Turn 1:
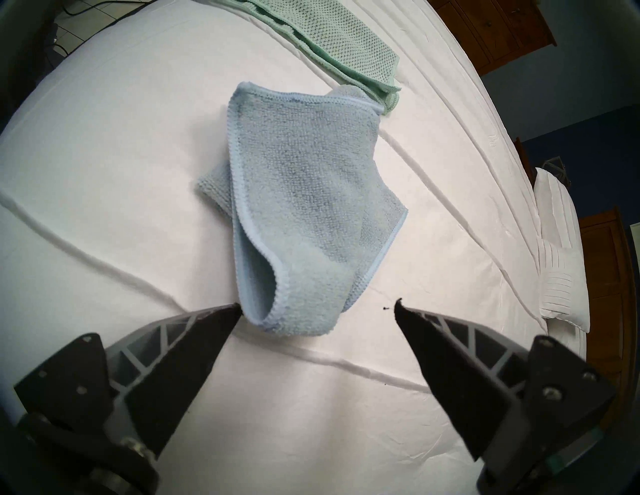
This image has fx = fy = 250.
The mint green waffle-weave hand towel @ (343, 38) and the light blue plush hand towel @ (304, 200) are 21.7 cm apart.
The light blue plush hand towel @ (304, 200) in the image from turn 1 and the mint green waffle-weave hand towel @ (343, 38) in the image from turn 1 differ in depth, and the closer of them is the light blue plush hand towel.
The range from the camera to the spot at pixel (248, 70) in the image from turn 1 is 15.9 cm.
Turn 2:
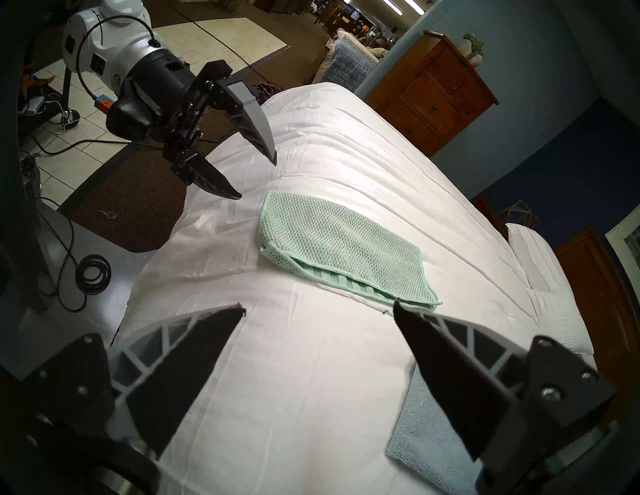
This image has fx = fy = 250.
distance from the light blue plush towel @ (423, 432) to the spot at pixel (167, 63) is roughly 44.2 cm
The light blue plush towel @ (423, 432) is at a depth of 20.4 cm.
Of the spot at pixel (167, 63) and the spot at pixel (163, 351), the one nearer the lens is the spot at pixel (163, 351).
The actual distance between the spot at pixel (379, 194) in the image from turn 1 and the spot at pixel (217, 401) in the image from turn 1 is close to 16.9 cm.
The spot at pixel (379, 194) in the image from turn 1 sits 18.6 cm from the camera.
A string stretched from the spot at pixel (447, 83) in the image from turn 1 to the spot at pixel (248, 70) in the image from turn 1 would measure 45.4 cm.
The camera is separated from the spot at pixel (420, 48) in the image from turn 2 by 145.9 cm.
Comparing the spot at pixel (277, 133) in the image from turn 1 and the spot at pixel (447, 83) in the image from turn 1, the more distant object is the spot at pixel (447, 83) in the image from turn 1.
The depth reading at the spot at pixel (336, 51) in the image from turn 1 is 22.6 cm.
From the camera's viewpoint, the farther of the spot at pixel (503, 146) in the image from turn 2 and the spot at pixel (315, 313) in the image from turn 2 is the spot at pixel (503, 146) in the image from turn 2.
